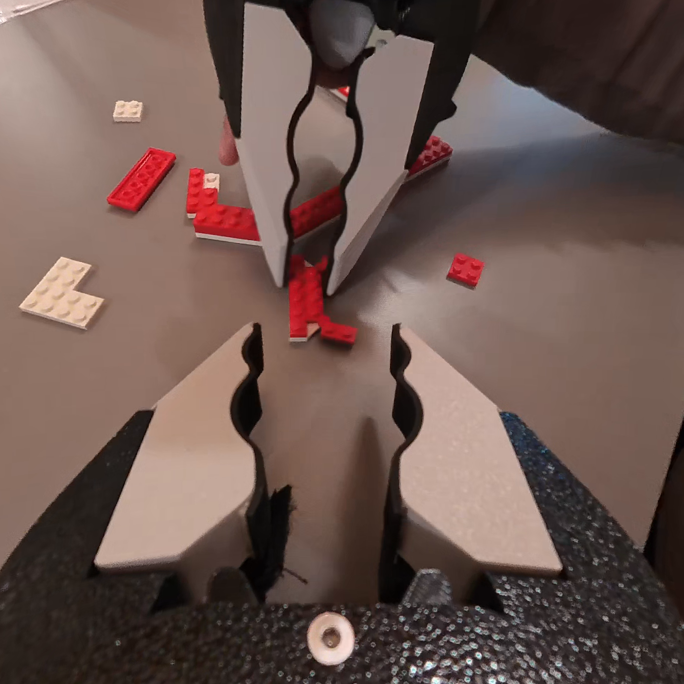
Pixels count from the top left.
Farther one, the surface at (152, 212) or the small red plate assembly at pixel (307, 304)?
the surface at (152, 212)

Farther one, the surface at (567, 392) or the surface at (151, 571)?
the surface at (567, 392)

Farther one, the surface at (579, 553) or the grey table at pixel (11, 405)?
the grey table at pixel (11, 405)

Farther one, the surface at (199, 278) or the surface at (162, 498)?
the surface at (199, 278)

Please verify whether the lens is less than 40 cm from the surface at (336, 478).
yes

How far is the grey table at pixel (11, 405) located from the small red plate assembly at pixel (307, 304) (cm)?
12.9 cm

How distant is the surface at (579, 553) from the surface at (567, 392) (cm)?
13.8 cm

